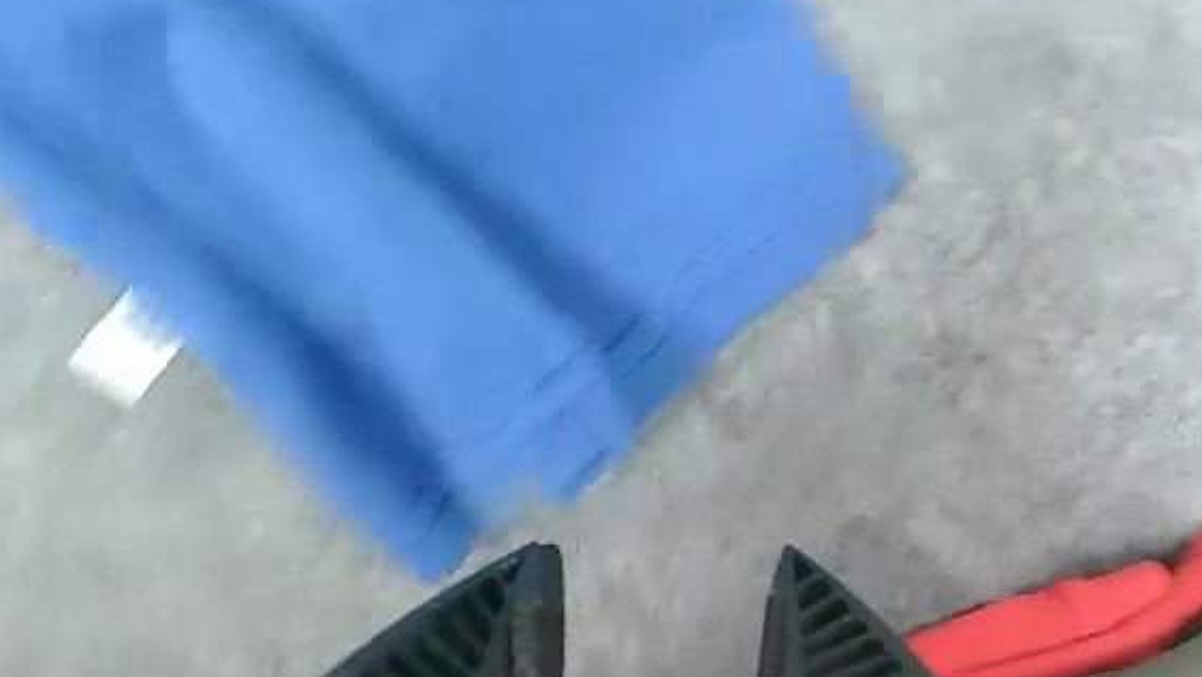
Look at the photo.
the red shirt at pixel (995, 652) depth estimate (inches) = 9.8
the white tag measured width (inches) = 0.7
